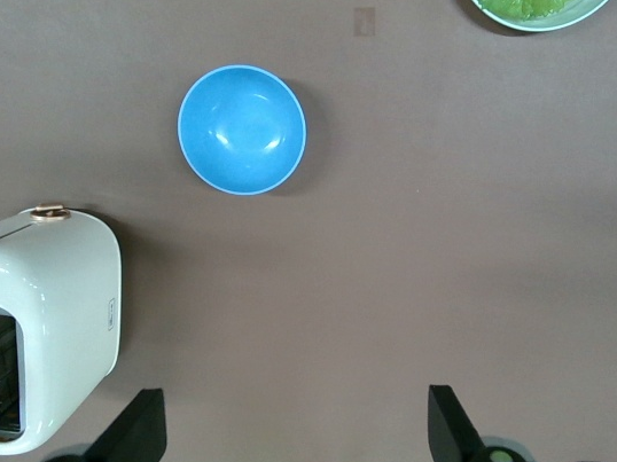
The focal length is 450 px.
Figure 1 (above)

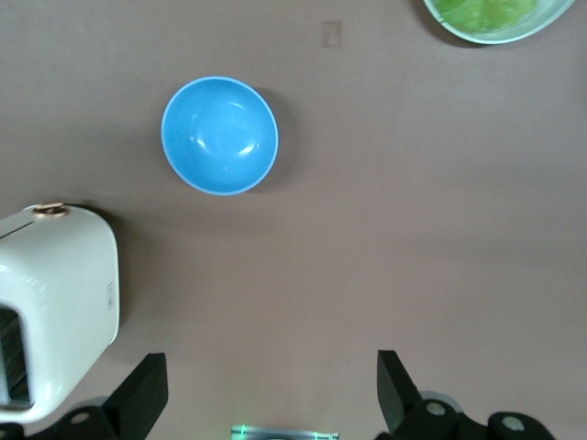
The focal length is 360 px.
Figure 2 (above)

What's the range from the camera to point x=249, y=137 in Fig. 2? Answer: The depth is 0.449 m.
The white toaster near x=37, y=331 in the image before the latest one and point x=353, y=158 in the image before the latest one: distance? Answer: roughly 0.369 m
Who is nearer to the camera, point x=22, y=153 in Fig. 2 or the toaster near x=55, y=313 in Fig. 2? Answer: The toaster near x=55, y=313 in Fig. 2 is closest.
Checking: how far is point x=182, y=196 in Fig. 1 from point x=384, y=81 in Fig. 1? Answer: The distance is about 0.276 m.
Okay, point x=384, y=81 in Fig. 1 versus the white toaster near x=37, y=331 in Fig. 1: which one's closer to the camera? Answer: The white toaster near x=37, y=331 in Fig. 1 is closer.
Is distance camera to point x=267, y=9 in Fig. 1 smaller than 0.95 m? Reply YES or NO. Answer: YES
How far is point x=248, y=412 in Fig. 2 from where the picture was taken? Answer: About 0.623 m from the camera.
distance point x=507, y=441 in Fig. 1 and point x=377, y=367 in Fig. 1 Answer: That's roughly 0.226 m.
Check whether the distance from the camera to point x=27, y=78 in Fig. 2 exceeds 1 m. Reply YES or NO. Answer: NO
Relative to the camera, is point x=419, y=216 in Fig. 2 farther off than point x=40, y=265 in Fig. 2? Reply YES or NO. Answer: YES
